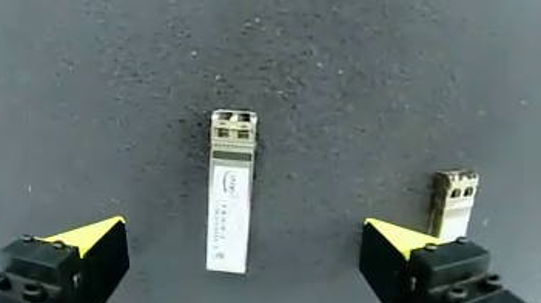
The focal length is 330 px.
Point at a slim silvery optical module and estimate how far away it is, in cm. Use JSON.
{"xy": [233, 128], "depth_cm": 10.2}
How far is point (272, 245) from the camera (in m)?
0.108
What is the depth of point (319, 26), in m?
0.107
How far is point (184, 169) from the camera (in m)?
0.110
